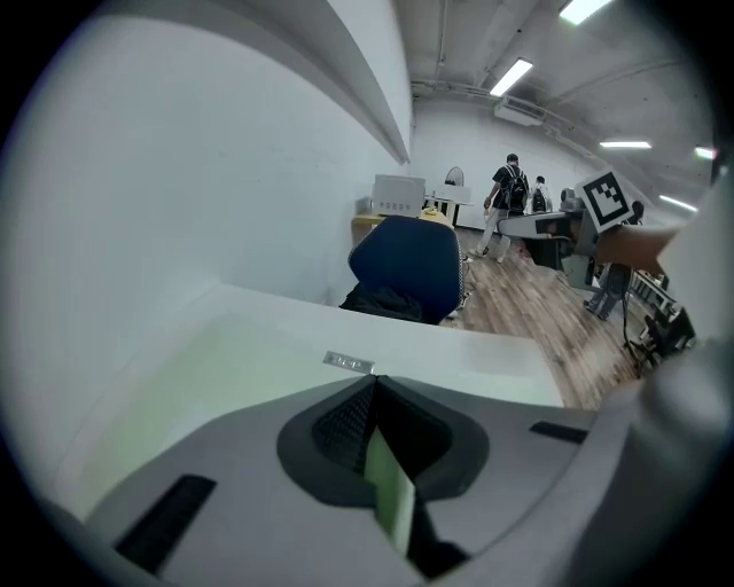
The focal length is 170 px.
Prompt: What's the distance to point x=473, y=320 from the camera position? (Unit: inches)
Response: 50.2 inches

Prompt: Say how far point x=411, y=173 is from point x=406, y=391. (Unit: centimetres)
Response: 456.2 centimetres

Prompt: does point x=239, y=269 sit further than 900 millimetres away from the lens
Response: no

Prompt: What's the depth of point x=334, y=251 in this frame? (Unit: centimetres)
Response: 87.4 centimetres

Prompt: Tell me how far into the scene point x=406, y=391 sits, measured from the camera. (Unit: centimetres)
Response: 8.4 centimetres

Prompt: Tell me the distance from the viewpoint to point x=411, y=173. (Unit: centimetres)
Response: 352.9 centimetres

